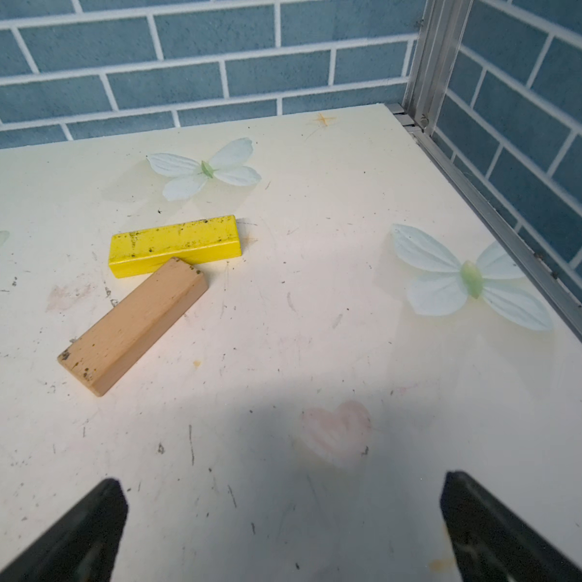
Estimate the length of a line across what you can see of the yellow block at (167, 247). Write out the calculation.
Actual size ~ 9.1 cm
Opposite edges: (109, 258), (238, 235)
Size in pixels = sqrt((238 - 109)**2 + (258 - 235)**2) = 131 px
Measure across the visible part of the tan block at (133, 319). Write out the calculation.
Actual size ~ 3.3 cm
Opposite edges: (118, 304), (155, 342)
Size in pixels = sqrt((155 - 118)**2 + (342 - 304)**2) = 53 px
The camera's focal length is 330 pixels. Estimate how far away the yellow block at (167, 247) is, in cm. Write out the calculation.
Depth = focal length * actual size / size in pixels = 330 * 9.1 / 131 = 22.9 cm
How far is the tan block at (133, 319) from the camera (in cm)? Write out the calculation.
Depth = focal length * actual size / size in pixels = 330 * 3.3 / 53 = 20.5 cm
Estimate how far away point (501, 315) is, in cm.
20.9
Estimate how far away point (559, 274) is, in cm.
27.5
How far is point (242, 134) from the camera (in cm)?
36.1
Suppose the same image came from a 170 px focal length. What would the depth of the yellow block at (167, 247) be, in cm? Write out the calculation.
Depth = focal length * actual size / size in pixels = 170 * 9.1 / 131 = 11.8 cm
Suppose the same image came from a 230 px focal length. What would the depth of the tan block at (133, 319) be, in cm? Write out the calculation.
Depth = focal length * actual size / size in pixels = 230 * 3.3 / 53 = 14.3 cm
